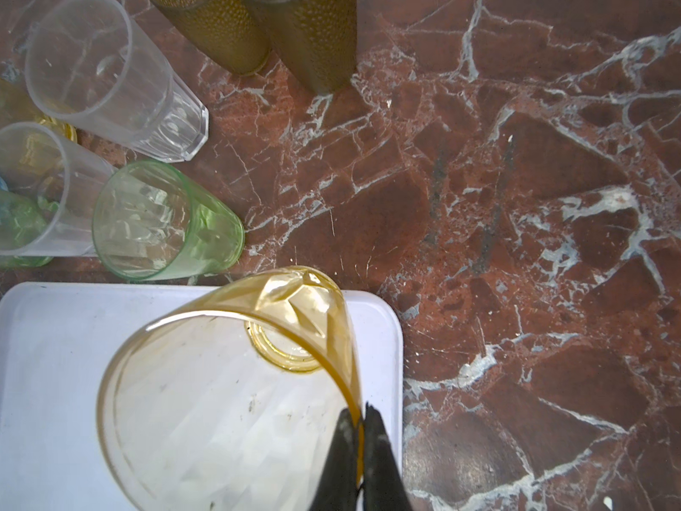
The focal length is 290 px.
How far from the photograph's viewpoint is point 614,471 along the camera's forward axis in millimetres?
186

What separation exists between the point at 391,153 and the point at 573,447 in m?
0.245

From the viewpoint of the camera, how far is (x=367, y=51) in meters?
0.256

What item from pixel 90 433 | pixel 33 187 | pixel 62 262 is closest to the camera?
pixel 33 187

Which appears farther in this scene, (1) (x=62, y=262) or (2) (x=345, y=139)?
(1) (x=62, y=262)

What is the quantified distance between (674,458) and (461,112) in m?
0.274

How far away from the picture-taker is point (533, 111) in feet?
0.727

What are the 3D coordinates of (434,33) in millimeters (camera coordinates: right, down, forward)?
(82, -178, 245)

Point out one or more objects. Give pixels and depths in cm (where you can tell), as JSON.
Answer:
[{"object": "pale lilac rectangular tray", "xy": [46, 354], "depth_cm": 28.9}, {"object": "short yellow faceted tumbler", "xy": [205, 397]}]

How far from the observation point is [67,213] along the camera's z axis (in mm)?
197

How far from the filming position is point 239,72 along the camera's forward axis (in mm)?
273

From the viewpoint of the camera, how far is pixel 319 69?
22.1 cm

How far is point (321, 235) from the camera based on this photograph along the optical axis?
0.248 m

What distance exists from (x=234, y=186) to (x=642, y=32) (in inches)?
13.82

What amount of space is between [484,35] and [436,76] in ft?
0.164

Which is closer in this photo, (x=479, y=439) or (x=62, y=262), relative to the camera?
(x=479, y=439)

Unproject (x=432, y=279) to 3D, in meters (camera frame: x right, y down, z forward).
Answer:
(0.074, 0.018, 0.224)

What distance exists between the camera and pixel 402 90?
246mm
